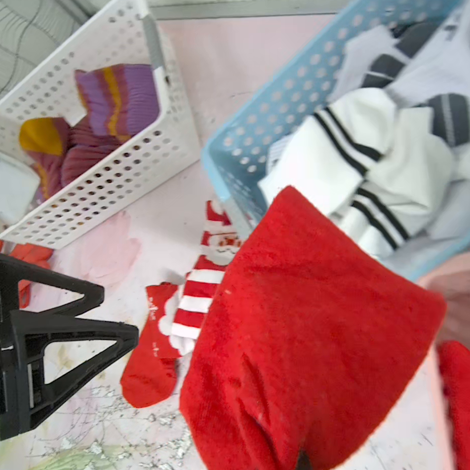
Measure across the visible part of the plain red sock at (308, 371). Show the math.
True span: about 6.4 cm
Edge pixels: (212, 302), (380, 423)
Apparent span = sqrt((380 - 212)^2 + (423 - 302)^2) = 207 px
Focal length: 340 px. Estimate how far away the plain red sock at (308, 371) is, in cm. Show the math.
Depth = focal length * true span / apparent span = 340 * 6.4 / 207 = 10.5 cm
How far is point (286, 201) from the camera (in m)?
0.12
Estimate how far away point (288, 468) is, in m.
0.08
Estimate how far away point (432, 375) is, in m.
0.21
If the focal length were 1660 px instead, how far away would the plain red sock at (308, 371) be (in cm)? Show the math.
Depth = focal length * true span / apparent span = 1660 * 6.4 / 207 = 51.3 cm
